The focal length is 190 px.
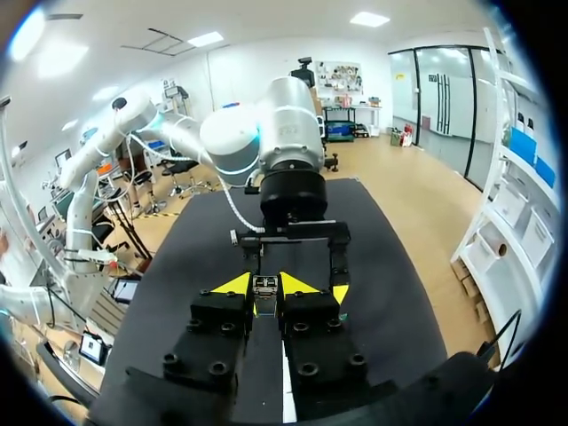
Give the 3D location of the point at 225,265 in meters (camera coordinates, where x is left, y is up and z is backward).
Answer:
(0.110, -0.139, -0.419)

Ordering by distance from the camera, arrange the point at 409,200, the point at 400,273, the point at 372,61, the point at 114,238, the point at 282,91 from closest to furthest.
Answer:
1. the point at 282,91
2. the point at 400,273
3. the point at 409,200
4. the point at 114,238
5. the point at 372,61

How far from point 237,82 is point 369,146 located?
2.919 m

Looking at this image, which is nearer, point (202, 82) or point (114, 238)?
point (114, 238)

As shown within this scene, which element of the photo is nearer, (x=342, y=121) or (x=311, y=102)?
(x=311, y=102)

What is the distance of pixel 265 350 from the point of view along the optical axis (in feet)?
0.808

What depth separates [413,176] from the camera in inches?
80.08

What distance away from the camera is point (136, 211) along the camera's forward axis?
228.1cm

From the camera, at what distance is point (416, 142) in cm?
305.2

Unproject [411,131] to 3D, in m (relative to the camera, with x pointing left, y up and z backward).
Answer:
(-2.941, 1.592, -2.920)

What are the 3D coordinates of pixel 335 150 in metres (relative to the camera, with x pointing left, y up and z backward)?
(-1.109, 1.000, -3.086)

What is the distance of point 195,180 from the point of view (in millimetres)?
2813

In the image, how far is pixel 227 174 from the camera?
331 mm

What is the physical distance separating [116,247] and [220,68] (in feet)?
12.047

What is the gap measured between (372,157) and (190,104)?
374.9 centimetres

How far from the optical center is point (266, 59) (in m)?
2.935

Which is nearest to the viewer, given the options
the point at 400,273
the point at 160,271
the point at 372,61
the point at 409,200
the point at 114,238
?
the point at 400,273

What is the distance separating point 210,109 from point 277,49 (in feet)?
6.313

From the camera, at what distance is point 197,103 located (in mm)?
3370

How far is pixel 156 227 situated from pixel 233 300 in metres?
2.320

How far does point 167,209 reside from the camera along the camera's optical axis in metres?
2.244

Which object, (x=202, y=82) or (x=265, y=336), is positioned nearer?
(x=265, y=336)

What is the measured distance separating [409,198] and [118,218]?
287.0 cm
